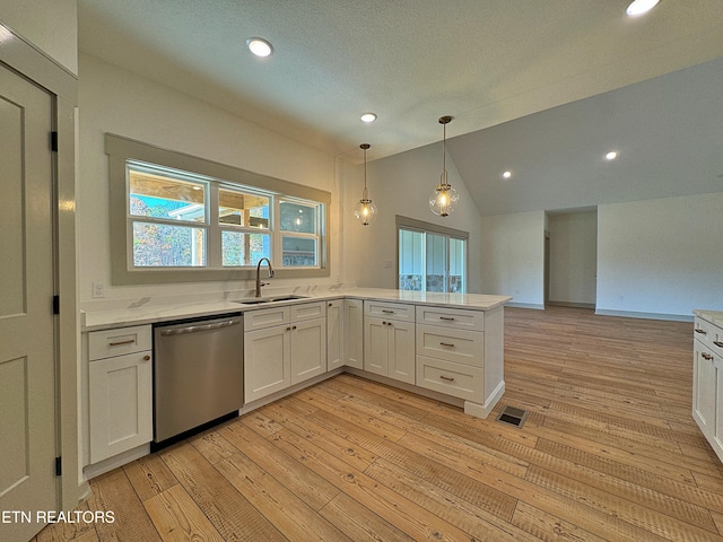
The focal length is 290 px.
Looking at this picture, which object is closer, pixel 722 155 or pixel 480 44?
pixel 480 44

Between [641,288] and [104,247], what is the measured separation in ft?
30.5

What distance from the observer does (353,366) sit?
125 inches

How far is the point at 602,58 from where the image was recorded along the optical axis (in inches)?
79.7

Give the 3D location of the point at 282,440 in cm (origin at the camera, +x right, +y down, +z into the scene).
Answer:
(-56, 121, 203)

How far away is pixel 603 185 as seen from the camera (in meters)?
6.39

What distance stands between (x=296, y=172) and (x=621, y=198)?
7.46m

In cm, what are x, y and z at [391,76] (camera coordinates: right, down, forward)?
(24, -154, 225)

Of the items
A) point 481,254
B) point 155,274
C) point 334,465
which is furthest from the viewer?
point 481,254

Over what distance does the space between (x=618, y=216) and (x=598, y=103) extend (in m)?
3.16

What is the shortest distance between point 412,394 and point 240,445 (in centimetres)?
155

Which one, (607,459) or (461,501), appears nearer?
(461,501)

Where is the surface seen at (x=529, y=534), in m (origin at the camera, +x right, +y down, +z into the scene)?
(0.77, 1.21, 1.30)

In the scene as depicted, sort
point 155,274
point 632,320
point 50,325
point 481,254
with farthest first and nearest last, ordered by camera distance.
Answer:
point 481,254
point 632,320
point 155,274
point 50,325

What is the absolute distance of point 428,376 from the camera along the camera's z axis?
2.61 meters

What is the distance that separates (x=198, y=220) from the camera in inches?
106

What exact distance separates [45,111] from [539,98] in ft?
11.2

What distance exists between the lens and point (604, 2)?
1.59 meters

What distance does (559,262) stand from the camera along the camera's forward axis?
8.34 m

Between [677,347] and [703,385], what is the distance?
3.21 meters

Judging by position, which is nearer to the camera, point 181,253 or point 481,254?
point 181,253

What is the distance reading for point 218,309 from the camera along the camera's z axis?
2176 mm

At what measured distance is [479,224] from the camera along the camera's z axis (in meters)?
8.70
